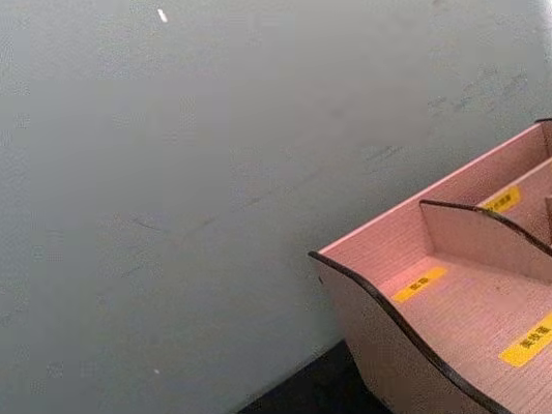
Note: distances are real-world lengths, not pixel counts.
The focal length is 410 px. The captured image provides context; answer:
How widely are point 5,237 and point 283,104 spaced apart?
257 millimetres

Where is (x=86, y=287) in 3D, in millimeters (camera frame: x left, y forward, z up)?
(163, 363, -69)

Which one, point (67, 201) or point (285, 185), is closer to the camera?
point (67, 201)

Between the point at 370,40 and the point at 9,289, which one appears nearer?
the point at 9,289

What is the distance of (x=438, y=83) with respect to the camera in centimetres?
41.9

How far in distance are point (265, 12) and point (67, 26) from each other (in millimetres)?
161

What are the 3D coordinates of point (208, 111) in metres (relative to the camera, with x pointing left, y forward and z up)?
(0.059, 0.361, 0.085)

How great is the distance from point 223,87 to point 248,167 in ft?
0.246

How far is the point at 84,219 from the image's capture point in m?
0.351

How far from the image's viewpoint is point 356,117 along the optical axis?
40.1 centimetres

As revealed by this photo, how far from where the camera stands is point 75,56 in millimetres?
324

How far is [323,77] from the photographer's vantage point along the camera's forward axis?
0.383 m

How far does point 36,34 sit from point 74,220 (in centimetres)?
14.9

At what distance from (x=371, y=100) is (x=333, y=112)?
0.042 m

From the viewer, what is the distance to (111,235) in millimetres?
360

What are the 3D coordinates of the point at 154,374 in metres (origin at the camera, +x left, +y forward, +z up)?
(0.114, 0.397, -0.158)

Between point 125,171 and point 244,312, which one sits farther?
point 244,312

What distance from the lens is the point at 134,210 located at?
36.1cm

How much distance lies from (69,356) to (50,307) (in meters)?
0.049

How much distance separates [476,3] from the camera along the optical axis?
413mm

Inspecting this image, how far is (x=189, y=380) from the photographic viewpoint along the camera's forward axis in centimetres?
40.9
